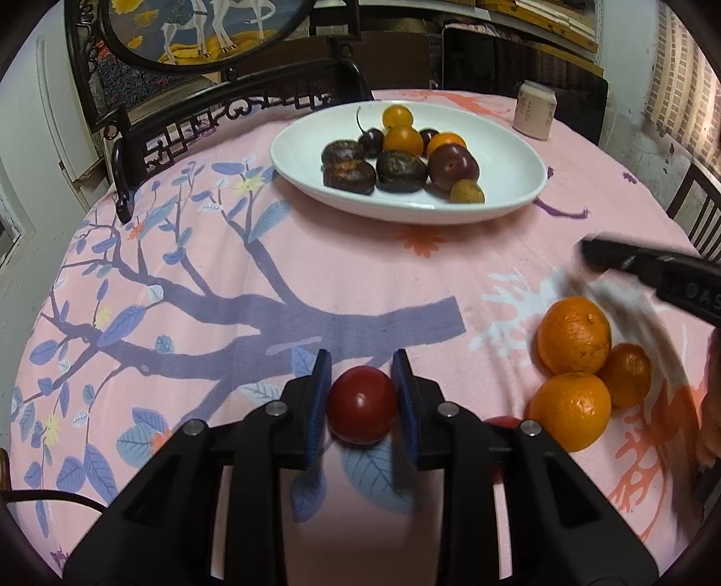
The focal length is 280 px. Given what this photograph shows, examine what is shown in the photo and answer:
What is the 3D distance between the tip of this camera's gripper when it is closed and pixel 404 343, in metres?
0.024

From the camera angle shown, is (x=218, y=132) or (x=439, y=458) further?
(x=218, y=132)

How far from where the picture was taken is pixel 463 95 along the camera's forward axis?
0.466m

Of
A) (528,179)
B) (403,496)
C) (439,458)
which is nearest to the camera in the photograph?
(439,458)

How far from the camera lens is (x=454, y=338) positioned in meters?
0.137

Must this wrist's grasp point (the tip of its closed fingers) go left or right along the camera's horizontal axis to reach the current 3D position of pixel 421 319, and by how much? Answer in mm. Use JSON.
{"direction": "right", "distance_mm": 33}

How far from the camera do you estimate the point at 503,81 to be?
1.591 meters

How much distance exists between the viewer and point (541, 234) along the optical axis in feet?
0.614

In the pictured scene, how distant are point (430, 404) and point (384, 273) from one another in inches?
3.77

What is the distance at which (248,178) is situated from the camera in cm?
24.7

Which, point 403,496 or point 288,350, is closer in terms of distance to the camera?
point 403,496

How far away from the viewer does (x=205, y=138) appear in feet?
1.012

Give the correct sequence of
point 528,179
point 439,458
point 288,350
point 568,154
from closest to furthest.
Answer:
1. point 439,458
2. point 288,350
3. point 528,179
4. point 568,154

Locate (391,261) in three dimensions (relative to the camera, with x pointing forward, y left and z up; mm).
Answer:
(170, -19, 15)

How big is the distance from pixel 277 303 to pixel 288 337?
0.076 feet

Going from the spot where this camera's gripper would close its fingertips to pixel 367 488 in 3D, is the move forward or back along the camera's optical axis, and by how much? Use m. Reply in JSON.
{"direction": "back", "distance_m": 0.037}

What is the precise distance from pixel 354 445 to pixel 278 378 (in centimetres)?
4.9

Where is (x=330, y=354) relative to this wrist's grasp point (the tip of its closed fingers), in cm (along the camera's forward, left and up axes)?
(0.3, 1.4, 0.1)

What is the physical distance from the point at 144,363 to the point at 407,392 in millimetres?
156

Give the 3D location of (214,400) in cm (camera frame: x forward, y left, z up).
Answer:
(11.7, 7.4, -5.8)

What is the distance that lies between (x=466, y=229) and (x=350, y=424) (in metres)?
0.154

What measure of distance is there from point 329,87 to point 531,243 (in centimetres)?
37.3

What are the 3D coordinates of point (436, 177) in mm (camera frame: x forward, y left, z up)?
(187, -56, 79)

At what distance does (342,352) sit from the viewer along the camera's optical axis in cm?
13.4

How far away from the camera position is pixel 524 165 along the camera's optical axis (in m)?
0.218

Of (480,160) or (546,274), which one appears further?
(480,160)

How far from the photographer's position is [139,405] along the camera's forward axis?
11.2 cm
